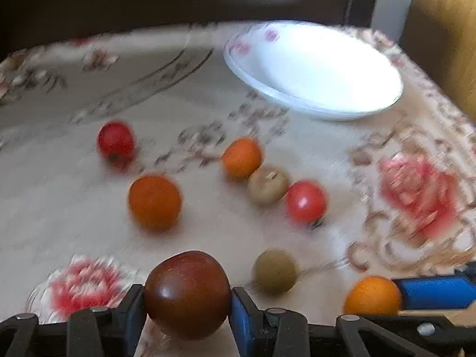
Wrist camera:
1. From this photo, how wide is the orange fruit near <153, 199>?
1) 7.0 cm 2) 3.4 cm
2) 3.4 cm
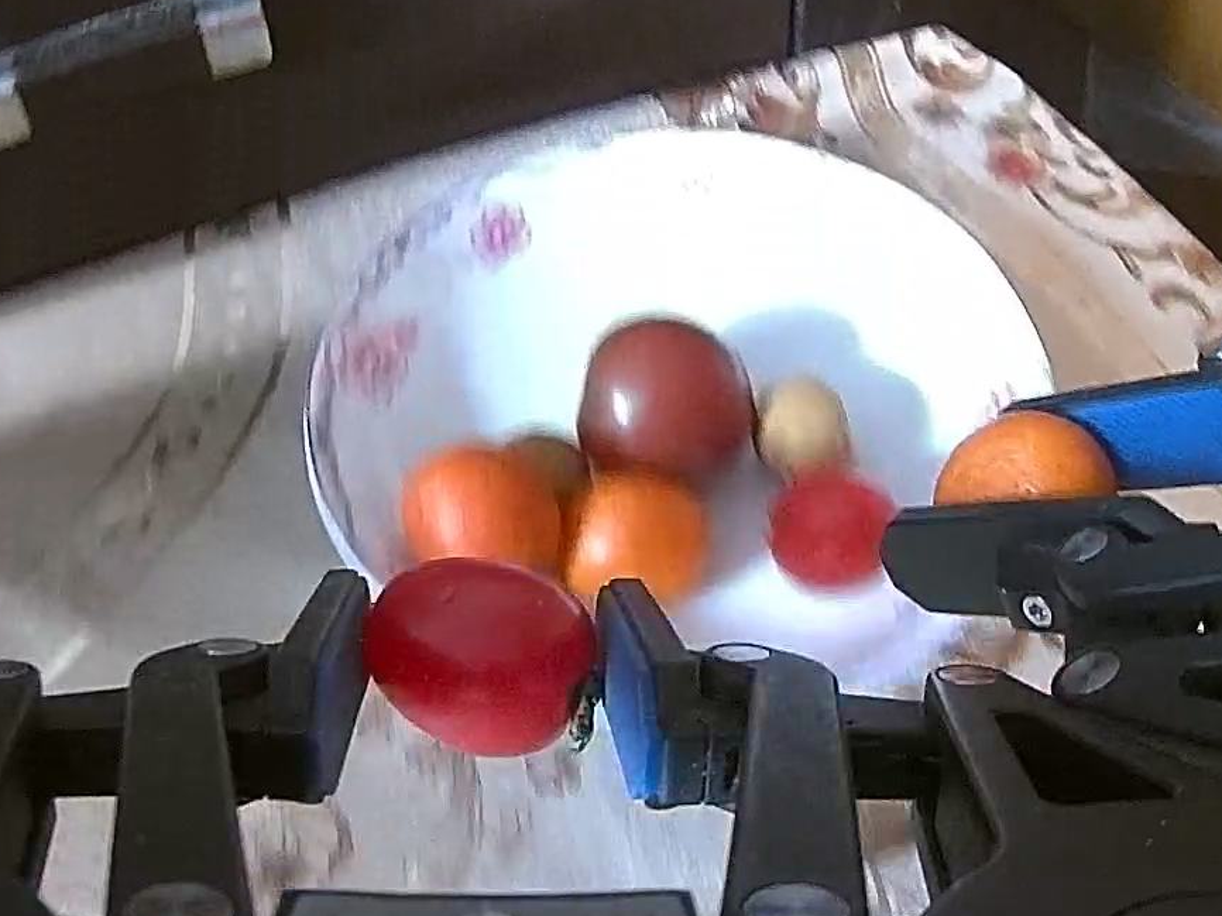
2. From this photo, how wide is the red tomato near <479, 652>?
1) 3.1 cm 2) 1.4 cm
1) 3.1 cm
